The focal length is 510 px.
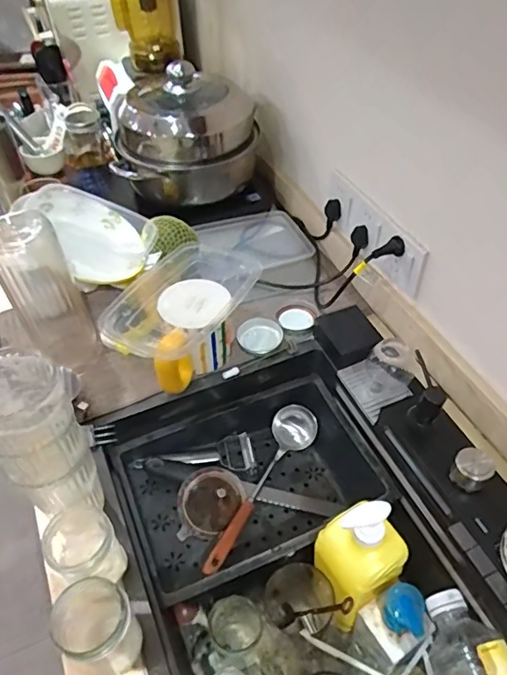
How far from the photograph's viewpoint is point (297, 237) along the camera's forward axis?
3.202ft

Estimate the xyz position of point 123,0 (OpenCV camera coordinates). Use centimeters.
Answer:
(-24.3, -63.0, 101.5)

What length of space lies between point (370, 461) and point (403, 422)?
9.0 centimetres

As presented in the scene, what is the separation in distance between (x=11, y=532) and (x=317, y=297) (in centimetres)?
110.6

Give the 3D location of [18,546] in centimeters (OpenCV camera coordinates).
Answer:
(-63.7, 56.6, 138.0)

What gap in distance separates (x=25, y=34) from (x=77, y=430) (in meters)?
1.335

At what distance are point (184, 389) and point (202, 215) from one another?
1.148 ft

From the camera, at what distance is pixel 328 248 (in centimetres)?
88.3

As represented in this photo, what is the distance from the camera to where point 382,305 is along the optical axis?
78.9 cm

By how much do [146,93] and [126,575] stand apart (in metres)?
0.757

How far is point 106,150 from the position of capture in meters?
1.142

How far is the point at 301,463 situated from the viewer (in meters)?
0.769

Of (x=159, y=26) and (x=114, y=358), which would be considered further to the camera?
(x=159, y=26)

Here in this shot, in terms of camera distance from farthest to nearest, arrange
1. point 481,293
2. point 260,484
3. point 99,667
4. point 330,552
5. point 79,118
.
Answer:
1. point 79,118
2. point 481,293
3. point 260,484
4. point 330,552
5. point 99,667

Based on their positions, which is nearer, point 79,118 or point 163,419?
point 163,419

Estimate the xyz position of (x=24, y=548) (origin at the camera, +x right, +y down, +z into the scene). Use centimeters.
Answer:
(-62.2, 57.5, 138.4)

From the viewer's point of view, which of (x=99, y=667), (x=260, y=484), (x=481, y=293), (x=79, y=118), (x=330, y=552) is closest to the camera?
(x=99, y=667)

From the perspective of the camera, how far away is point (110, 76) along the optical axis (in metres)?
1.124

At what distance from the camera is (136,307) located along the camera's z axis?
690 mm

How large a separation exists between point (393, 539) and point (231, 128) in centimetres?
68.8

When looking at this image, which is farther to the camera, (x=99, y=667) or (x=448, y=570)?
(x=448, y=570)

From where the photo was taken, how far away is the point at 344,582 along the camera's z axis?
54.0cm

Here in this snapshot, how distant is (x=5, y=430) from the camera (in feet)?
1.347
